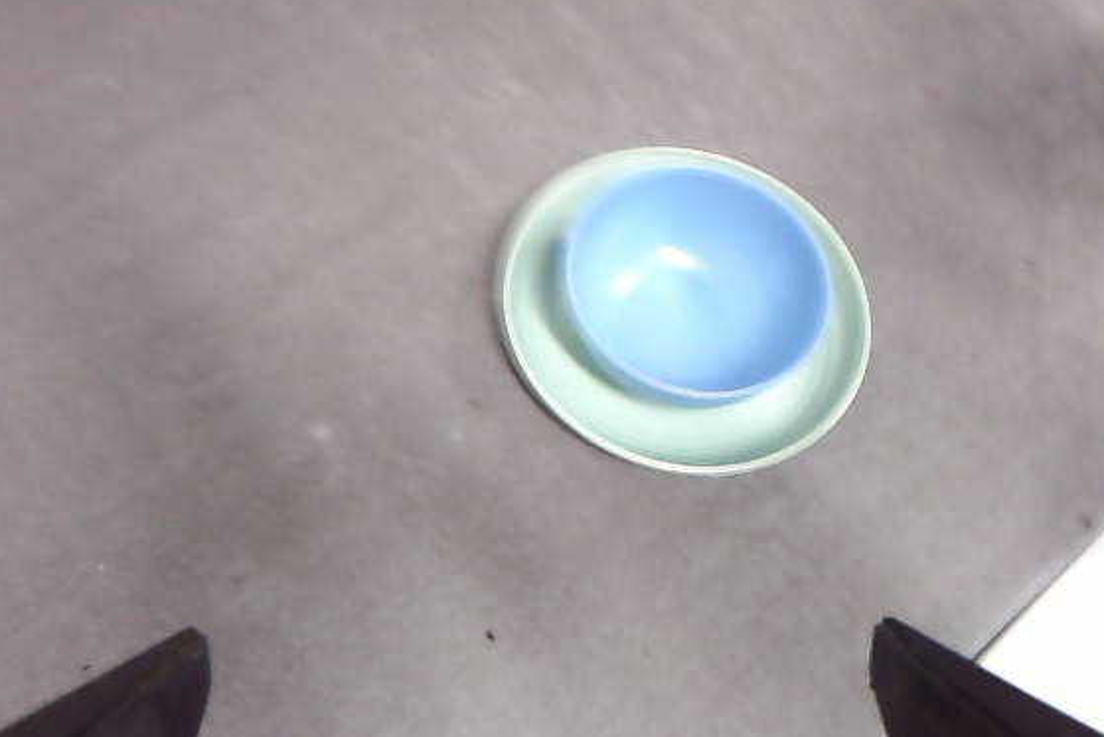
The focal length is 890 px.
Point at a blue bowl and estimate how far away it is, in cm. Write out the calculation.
Location: (698, 293)
Edges: (625, 178), (763, 385)
Apparent size = sqrt((763 - 625)^2 + (385 - 178)^2) = 249 px
True size: about 13.0 cm
Depth = focal length * true size / apparent size = 890 * 13.0 / 249 = 46.5 cm
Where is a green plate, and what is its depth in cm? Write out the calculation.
Location: (769, 427)
Edges: (496, 273), (868, 347)
Apparent size = sqrt((868 - 496)^2 + (347 - 273)^2) = 379 px
True size: about 20.6 cm
Depth = focal length * true size / apparent size = 890 * 20.6 / 379 = 48.4 cm
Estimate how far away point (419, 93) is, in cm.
56.2
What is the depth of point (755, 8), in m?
0.614
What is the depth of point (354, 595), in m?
0.430
